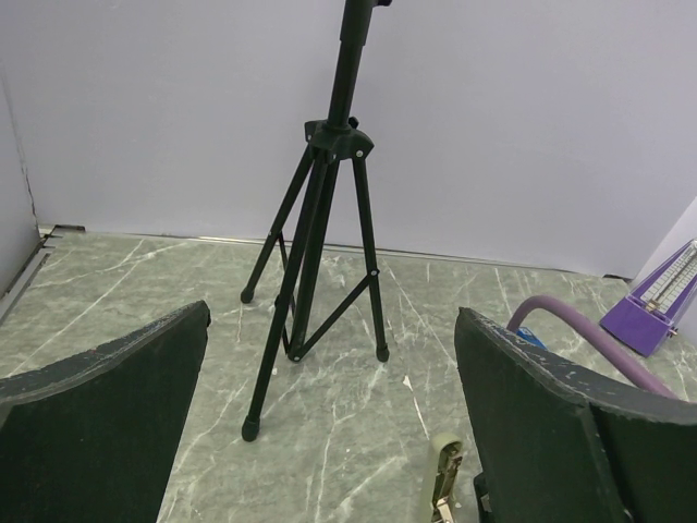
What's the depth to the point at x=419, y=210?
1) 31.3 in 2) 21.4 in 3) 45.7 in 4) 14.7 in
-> 1
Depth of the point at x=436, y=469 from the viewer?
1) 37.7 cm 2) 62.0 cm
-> 1
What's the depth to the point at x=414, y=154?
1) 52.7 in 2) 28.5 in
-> 2
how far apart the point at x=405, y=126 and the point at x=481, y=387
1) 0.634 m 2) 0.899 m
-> 1
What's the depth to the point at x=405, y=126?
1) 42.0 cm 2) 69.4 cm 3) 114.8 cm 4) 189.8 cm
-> 2
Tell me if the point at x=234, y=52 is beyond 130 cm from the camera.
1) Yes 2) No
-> 2
